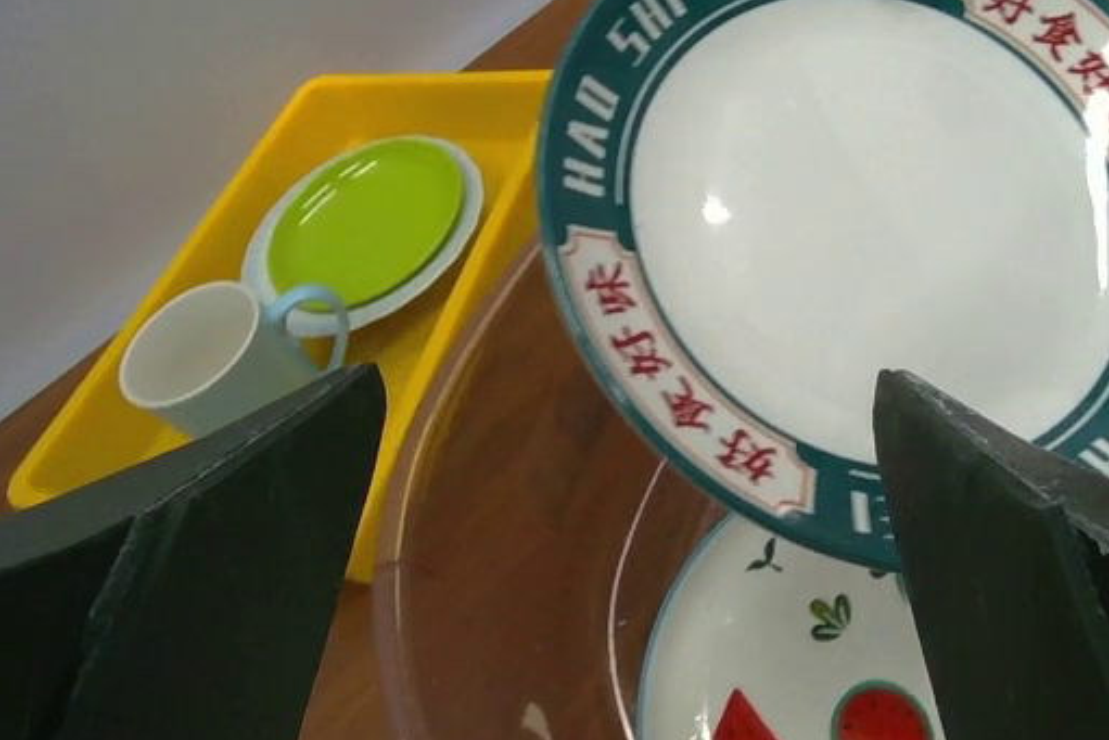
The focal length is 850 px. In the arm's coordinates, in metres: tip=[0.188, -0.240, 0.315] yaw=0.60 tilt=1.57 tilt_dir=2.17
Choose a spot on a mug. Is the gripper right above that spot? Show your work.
Mug: pixel (215, 356)
Where the gripper would land: (803, 724)
Error right in the picture ≈ -0.316 m
Error up in the picture ≈ 0.202 m
Picture right, in the arm's axes = (cos(yaw), sin(yaw)) = (cos(0.60), sin(0.60)) = (0.825, 0.565)
Picture up, in the arm's axes = (-sin(yaw), cos(yaw)) = (-0.565, 0.825)
Move = error right · picture right + error up · picture up = -0.316 · (0.825, 0.565) + 0.202 · (-0.565, 0.825) = (-0.375, -0.012) m
New position = tip + move = (0.188, -0.240) + (-0.375, -0.012) = (-0.187, -0.252) m
Distance to move = √((-0.375)² + (-0.012)²) = 0.375 m
Lined up (within 0.02 m)? 0.375 ≥ 0.02, so no
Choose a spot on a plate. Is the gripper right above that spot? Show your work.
Plate: pixel (819, 176)
Where the gripper would land: (803, 724)
Error right in the picture ≈ 0.040 m
Error up in the picture ≈ 0.099 m
Picture right, in the arm's axes = (cos(yaw), sin(yaw)) = (cos(0.60), sin(0.60)) = (0.825, 0.565)
Picture up, in the arm's axes = (-sin(yaw), cos(yaw)) = (-0.565, 0.825)
Move = error right · picture right + error up · picture up = 0.040 · (0.825, 0.565) + 0.099 · (-0.565, 0.825) = (-0.023, 0.104) m
New position = tip + move = (0.188, -0.240) + (-0.023, 0.104) = (0.165, -0.136) m
Distance to move = √((-0.023)² + 0.104²) = 0.107 m
Lined up (within 0.02 m)? 0.107 ≥ 0.02, so no
